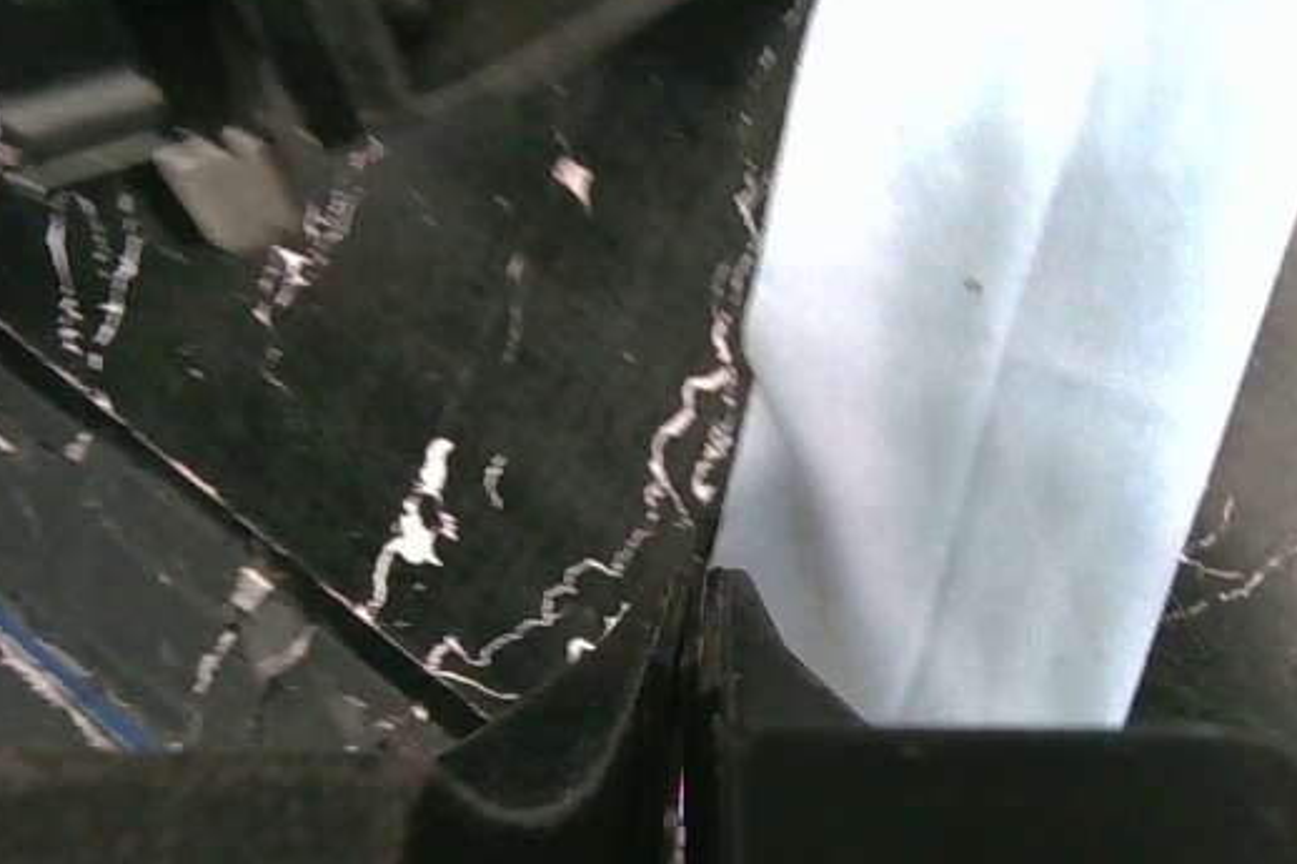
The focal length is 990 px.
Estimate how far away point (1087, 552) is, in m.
0.14
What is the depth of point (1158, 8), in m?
0.12
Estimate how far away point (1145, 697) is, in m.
0.14
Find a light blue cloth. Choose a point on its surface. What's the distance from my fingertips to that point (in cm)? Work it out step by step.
Where the fingertips would meet: pixel (691, 586), depth ~ 14.9 cm
Light blue cloth: pixel (1070, 83), depth ~ 12.5 cm
Ahead = object depth - fingertip depth = 12.5 - 14.9 = -2.4 cm
Right of the fingertips ~ 4.9 cm
Down from the fingertips ~ -6.6 cm
Total distance = sqrt(ahead**2 + right**2 + down**2) = sqrt((-2.4)**2 + 4.9**2 + (-6.6)**2) = 8.6 cm
